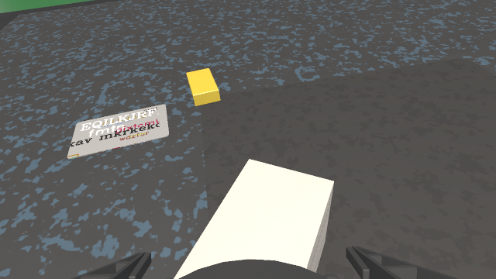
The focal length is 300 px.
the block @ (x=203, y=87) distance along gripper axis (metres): 0.182
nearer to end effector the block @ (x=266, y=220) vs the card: block
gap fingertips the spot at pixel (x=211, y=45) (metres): 0.340
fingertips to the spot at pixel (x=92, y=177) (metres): 0.164
